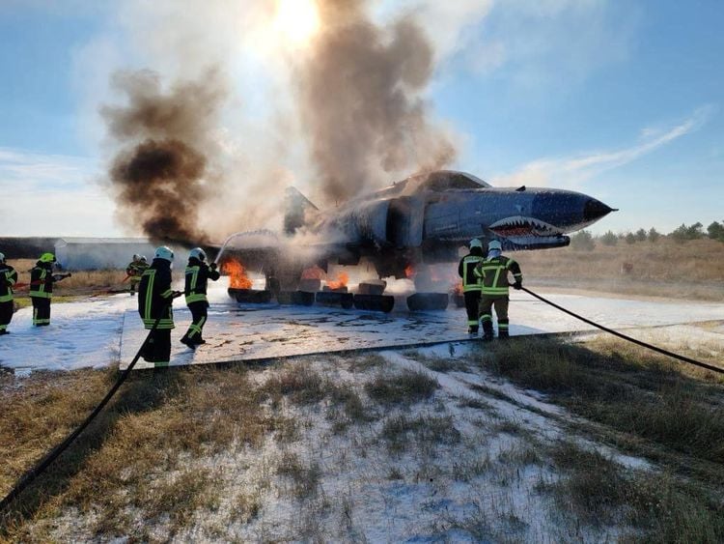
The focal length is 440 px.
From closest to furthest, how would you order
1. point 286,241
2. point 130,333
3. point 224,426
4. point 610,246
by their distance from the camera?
point 224,426
point 130,333
point 286,241
point 610,246

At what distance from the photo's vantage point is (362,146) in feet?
63.3

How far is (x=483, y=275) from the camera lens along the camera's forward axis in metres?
9.37

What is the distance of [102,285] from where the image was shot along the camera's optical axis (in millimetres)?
28172

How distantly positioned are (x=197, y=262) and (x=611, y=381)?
7.65 meters

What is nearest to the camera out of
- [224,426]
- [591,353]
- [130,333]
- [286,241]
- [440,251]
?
[224,426]

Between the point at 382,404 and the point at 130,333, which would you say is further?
the point at 130,333

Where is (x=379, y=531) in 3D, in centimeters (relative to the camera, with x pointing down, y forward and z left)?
(175, 299, -12)

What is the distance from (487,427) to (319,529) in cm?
235

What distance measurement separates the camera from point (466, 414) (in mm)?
5129

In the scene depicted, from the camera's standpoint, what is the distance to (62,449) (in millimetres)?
3826

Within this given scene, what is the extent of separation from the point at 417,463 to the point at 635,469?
183cm

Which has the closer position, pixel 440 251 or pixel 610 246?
pixel 440 251

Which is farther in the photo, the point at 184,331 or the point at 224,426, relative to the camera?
the point at 184,331

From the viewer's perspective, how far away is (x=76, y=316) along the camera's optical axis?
45.8ft

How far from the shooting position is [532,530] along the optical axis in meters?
2.92

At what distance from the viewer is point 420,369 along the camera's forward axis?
6.85 m

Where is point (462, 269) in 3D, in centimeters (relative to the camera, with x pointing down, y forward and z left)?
(-7, 1032, -234)

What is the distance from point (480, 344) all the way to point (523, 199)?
336 centimetres

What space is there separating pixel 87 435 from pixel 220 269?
578 inches

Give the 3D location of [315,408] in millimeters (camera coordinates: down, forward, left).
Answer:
(1669, 5445, 574)

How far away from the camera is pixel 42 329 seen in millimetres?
11336

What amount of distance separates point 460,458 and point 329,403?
203cm
